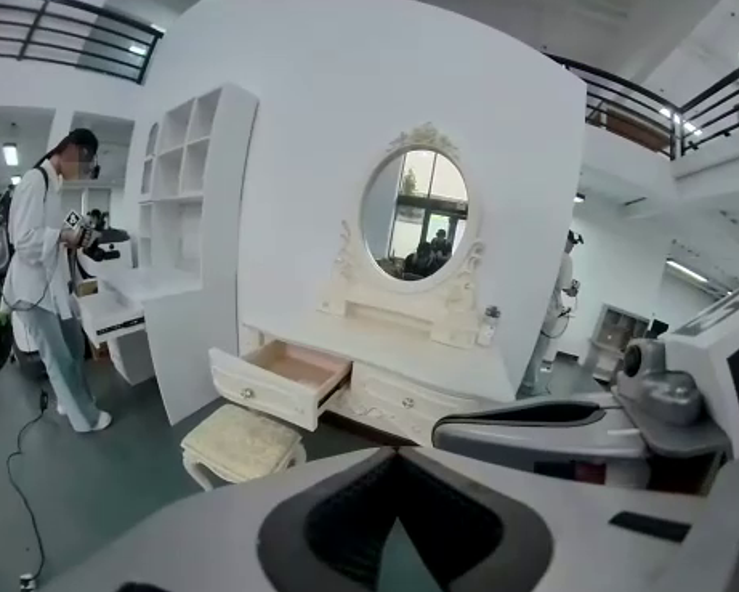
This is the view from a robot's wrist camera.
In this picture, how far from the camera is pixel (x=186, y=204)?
approx. 155.2 cm
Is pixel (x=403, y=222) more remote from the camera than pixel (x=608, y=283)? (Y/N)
N
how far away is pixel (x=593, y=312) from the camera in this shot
approx. 264.2 cm
